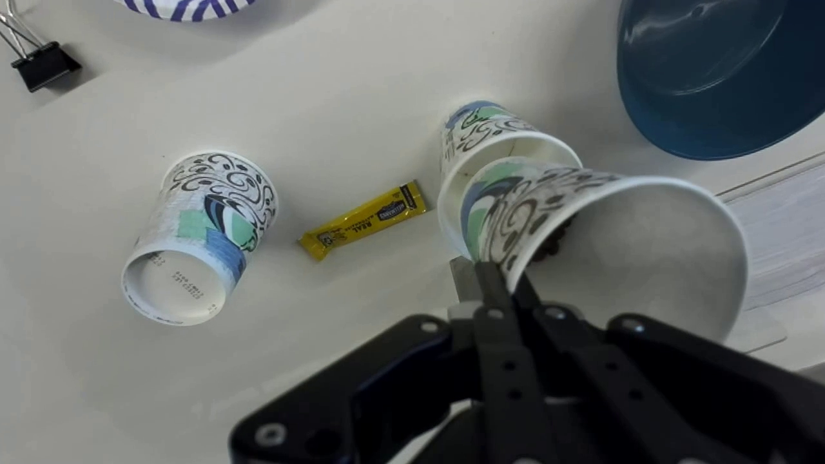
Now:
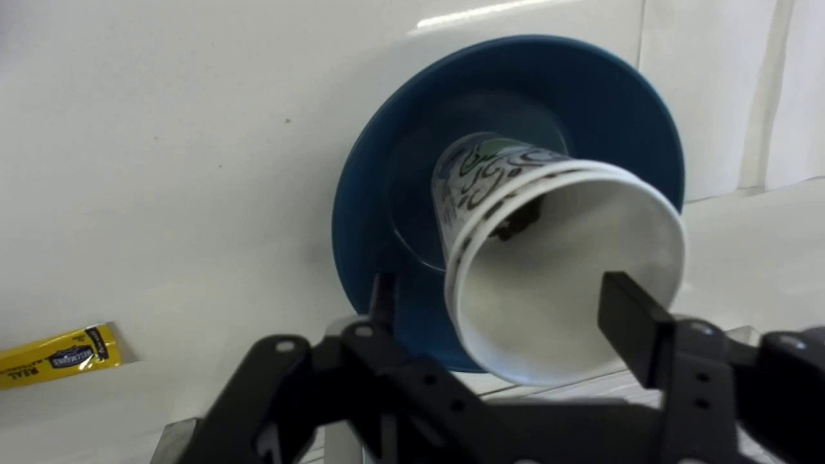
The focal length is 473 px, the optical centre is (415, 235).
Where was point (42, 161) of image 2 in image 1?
[372, 55]
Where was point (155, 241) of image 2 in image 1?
[446, 106]
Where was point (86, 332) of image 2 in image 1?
[400, 189]
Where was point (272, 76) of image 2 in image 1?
out of view
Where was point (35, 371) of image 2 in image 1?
[369, 224]
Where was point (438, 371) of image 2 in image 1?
on the gripper
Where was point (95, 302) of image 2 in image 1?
[404, 165]
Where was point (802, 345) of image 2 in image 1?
on the gripper
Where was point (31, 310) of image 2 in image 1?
[363, 179]
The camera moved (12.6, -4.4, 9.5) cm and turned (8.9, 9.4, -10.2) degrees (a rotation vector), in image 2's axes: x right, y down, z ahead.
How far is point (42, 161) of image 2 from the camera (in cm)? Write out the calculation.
In image 1: (372, 55)
Lens distortion: small
Without the rotation = (372, 55) rotated by (-8.9, -9.4, 10.2) degrees = (322, 120)
Shift in x = 322 - 42 = 280 px
Pixels from centre = 322 - 415 = -93 px
Depth = (focal length × move right - pixels from centre × move ahead) / shift = (473 × 12.6 - (-93) × 9.5) / 280 = (5959.8 - (-883.5)) / 280 = 6843.3 / 280 = 24.4 cm
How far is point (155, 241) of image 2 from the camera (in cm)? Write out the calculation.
In image 1: (446, 106)
Lens distortion: small
Without the rotation = (446, 106) rotated by (-8.9, -9.4, 10.2) degrees = (384, 183)
Shift in x = 384 - 155 = 229 px
Pixels from centre = 384 - 415 = -31 px
Depth = (focal length × move right - pixels from centre × move ahead) / shift = (473 × 12.6 - (-31) × 9.5) / 229 = (5959.8 - (-294.5)) / 229 = 6254.3 / 229 = 27.3 cm
